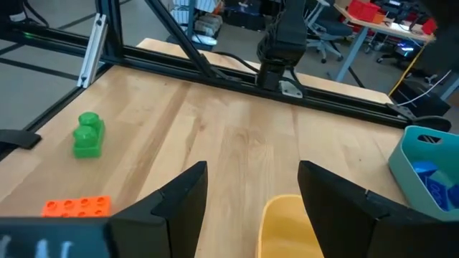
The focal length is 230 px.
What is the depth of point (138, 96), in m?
0.45
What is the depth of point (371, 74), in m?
3.09
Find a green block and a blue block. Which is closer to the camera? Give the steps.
Green block: at (88, 133), depth: about 30.5 cm
Blue block: at (435, 187), depth: about 37.3 cm
Compare the depths: 30.5 < 37.3
Closer to the camera: green block
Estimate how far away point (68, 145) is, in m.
0.33
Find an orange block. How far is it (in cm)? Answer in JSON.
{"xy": [84, 207], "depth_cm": 24.8}
